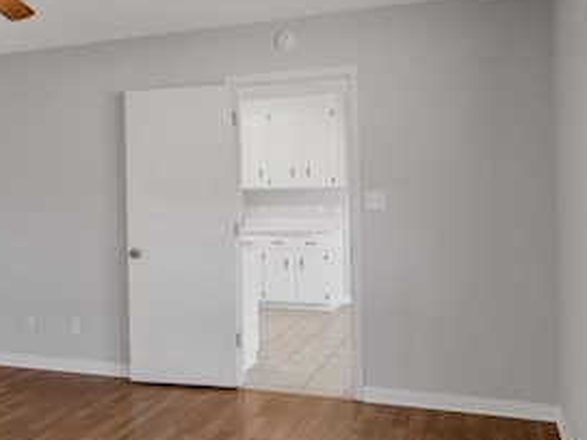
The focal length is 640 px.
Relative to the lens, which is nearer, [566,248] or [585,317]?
[585,317]

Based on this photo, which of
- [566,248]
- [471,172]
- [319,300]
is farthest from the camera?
[319,300]

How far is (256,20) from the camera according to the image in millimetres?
4301

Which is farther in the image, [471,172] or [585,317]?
[471,172]

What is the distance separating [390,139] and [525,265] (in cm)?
110

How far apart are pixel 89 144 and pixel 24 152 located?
1.99 feet

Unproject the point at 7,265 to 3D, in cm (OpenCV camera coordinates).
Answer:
(-235, 37, 500)

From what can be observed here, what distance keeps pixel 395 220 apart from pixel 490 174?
632mm

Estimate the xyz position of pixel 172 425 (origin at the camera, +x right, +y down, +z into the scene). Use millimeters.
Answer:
(-741, 1227, 3812)

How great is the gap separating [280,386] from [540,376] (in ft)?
5.43

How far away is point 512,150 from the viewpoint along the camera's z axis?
3.98m

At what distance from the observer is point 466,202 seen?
4.07 m

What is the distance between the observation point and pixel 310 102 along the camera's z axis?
24.4 ft

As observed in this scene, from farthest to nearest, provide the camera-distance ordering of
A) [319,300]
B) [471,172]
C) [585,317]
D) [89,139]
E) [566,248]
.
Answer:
1. [319,300]
2. [89,139]
3. [471,172]
4. [566,248]
5. [585,317]

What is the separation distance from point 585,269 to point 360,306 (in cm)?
165

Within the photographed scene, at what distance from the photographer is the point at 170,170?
4532 mm

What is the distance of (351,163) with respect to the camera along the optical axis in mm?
4237

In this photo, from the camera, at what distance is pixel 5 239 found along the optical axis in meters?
5.00

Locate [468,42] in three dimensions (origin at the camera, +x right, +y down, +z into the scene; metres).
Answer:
(1.05, -1.10, 4.00)

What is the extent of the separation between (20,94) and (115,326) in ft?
6.60

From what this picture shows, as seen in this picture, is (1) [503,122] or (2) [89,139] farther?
(2) [89,139]

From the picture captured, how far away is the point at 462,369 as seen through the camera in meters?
4.13

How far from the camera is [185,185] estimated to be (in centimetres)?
452
